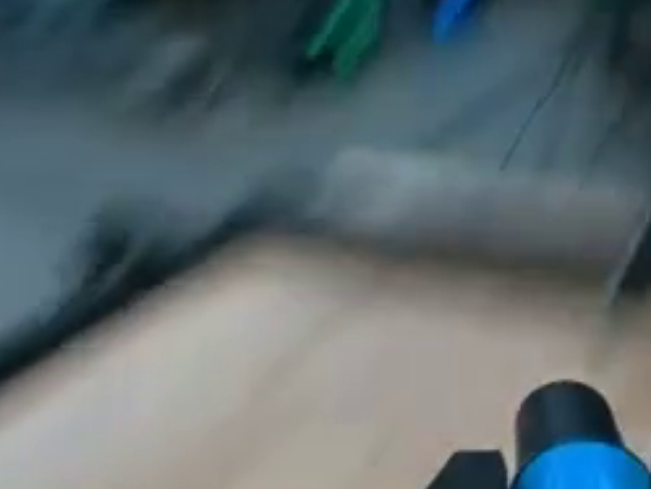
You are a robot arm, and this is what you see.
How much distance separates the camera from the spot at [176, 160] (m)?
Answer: 3.32 m.
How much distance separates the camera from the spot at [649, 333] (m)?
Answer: 0.48 m.
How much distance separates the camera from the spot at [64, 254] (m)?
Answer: 2.67 m.
